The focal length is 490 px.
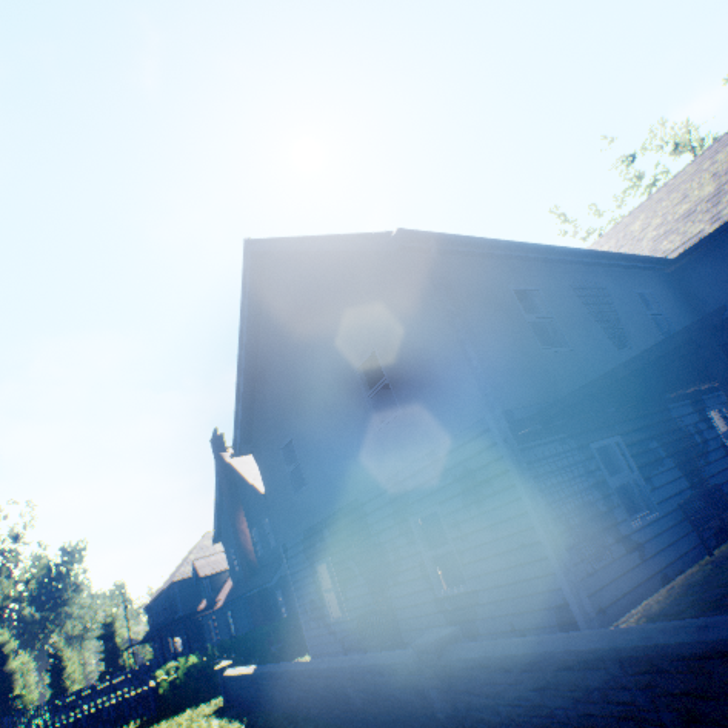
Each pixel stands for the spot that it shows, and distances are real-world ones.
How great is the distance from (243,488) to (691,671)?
27.0 metres

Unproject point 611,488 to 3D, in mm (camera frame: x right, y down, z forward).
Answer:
(4352, 2204, 8400)

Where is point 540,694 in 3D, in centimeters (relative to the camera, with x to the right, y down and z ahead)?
(160, 301, 428)

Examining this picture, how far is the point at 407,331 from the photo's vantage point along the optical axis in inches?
374

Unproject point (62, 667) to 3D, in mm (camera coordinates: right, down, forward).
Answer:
(-36068, 36357, 58899)

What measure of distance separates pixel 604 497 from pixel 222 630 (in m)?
33.8

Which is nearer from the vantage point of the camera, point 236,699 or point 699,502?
point 699,502

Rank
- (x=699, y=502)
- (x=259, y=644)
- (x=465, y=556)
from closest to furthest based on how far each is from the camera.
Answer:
(x=465, y=556)
(x=699, y=502)
(x=259, y=644)

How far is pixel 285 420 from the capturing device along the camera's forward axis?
47.2ft

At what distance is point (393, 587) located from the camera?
10.5 meters

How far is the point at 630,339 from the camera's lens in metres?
11.4

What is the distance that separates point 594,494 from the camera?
320 inches

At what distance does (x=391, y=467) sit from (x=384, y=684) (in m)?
4.38

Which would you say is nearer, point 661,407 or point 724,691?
point 724,691

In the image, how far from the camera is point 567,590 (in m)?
6.88

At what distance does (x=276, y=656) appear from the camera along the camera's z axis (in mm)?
17681

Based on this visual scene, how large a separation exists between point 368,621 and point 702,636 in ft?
30.8

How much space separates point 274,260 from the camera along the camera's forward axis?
1412cm

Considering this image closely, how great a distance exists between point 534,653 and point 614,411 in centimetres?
651

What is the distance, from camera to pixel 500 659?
4.62 meters

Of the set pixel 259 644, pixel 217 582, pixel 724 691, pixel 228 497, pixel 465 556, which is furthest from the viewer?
pixel 217 582

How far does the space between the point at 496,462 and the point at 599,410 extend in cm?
274
